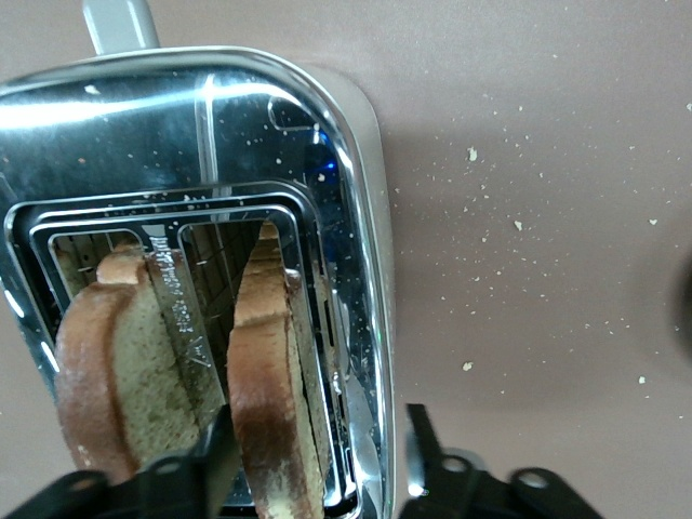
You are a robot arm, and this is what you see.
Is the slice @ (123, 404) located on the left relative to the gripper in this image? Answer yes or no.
yes
